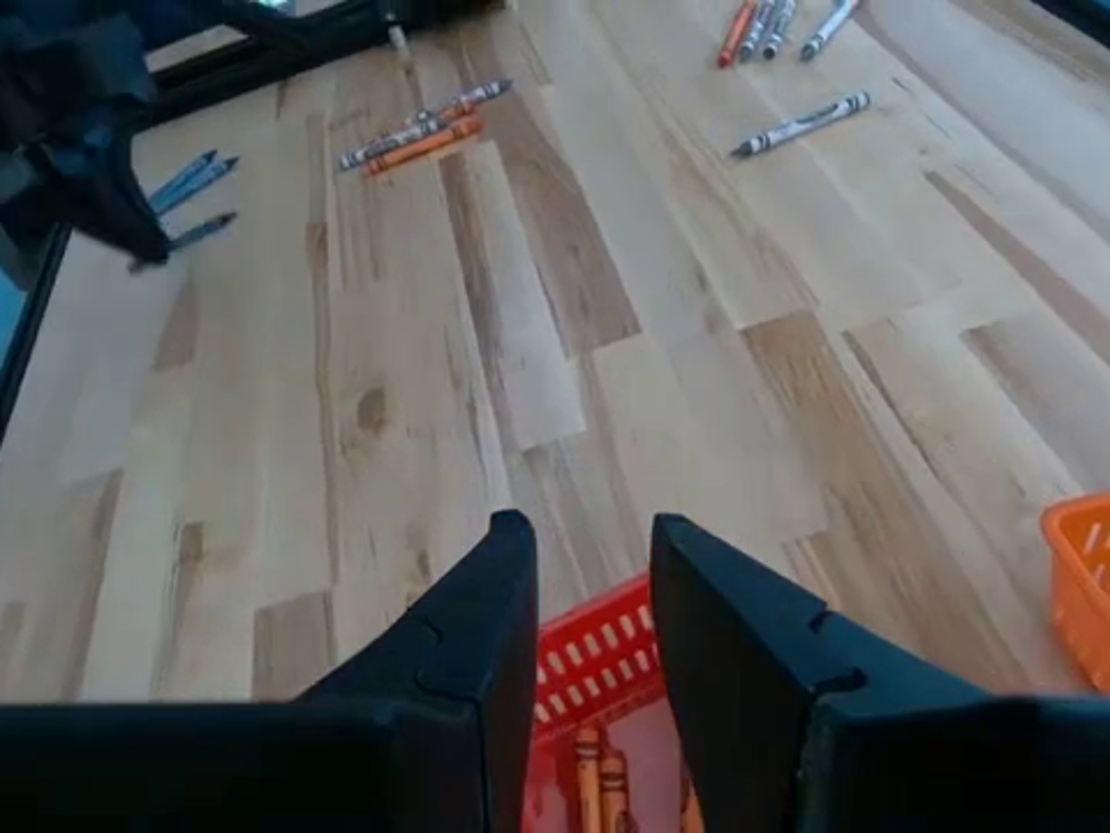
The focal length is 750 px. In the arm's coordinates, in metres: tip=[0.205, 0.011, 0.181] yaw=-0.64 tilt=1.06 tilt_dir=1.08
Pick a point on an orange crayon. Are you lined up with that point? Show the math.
Orange crayon: at (588, 739)
Spot straight below the gripper: (712, 818)
Offset right in the image ≈ -0.040 m
Offset up in the image ≈ 0.027 m
Image right, in the arm's axes = (cos(yaw), sin(yaw)) = (cos(-0.64), sin(-0.64)) = (0.802, -0.597)
Image up, in the arm's axes = (-sin(yaw), cos(yaw)) = (0.597, 0.802)
Move = offset right × image right + offset up × image up = -0.040 × (0.802, -0.597) + 0.027 × (0.597, 0.802) = (-0.016, 0.046) m
Goal = tip + move = (0.205, 0.011) + (-0.016, 0.046) = (0.189, 0.057) m
Distance to move = √((-0.016)² + 0.046²) = 0.049 m
Lined up (within 0.02 m)? 0.049 ≥ 0.02, so no
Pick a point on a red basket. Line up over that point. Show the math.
Red basket: at (602, 693)
Spot straight below the gripper: (712, 818)
Offset right in the image ≈ -0.033 m
Offset up in the image ≈ 0.041 m
Image right, in the arm's axes = (cos(yaw), sin(yaw)) = (cos(-0.64), sin(-0.64)) = (0.802, -0.597)
Image up, in the arm's axes = (-sin(yaw), cos(yaw)) = (0.597, 0.802)
Move = offset right × image right + offset up × image up = -0.033 × (0.802, -0.597) + 0.041 × (0.597, 0.802) = (-0.002, 0.053) m
Goal = tip + move = (0.205, 0.011) + (-0.002, 0.053) = (0.203, 0.064) m
Distance to move = √((-0.002)² + 0.053²) = 0.053 m
Lined up already (within 0.02 m)? 0.053 ≥ 0.02, so no
